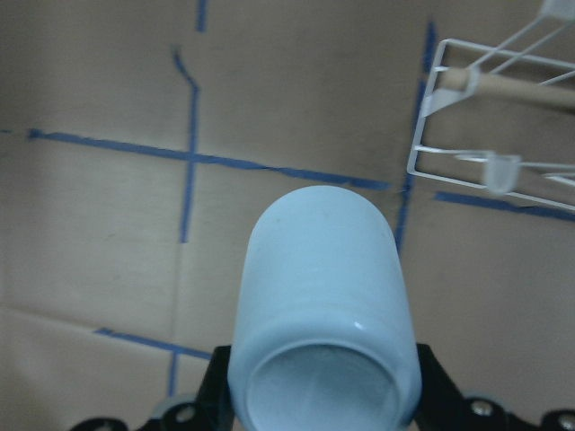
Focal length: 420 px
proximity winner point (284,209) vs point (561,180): Point (284,209)
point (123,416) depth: 0.545 metres
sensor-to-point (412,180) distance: 0.428 metres
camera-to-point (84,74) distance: 0.476 metres
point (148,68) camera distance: 0.461 metres
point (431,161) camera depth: 0.420 metres
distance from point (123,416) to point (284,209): 0.517 metres
